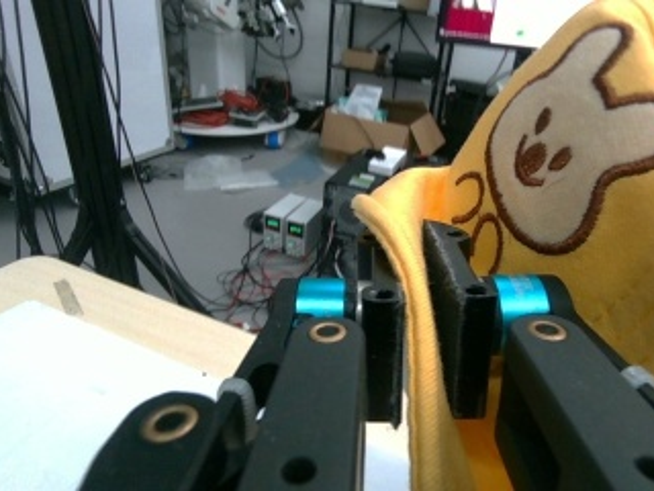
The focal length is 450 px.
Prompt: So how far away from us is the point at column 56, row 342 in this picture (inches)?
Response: The camera is 14.8 inches from the point at column 56, row 342.

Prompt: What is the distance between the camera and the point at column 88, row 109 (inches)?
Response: I'd say 42.0 inches.

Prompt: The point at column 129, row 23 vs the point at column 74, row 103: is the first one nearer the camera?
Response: No

